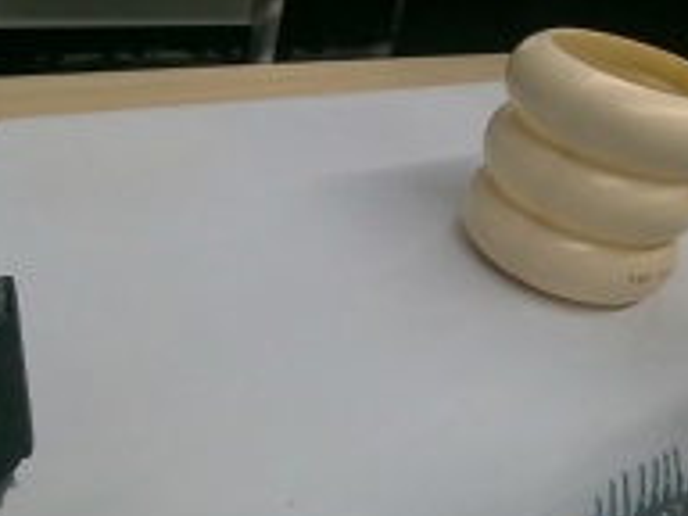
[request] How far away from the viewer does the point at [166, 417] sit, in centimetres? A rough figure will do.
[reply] Somewhere near 24 cm.
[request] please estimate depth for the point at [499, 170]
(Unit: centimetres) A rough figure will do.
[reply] I'd estimate 34 cm.
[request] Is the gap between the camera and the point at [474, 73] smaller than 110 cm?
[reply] Yes.
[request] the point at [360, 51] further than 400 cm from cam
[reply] No.
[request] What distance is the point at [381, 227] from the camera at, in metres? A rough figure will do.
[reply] Roughly 0.37 m.
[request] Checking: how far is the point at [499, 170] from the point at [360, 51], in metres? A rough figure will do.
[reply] Close to 2.29 m.
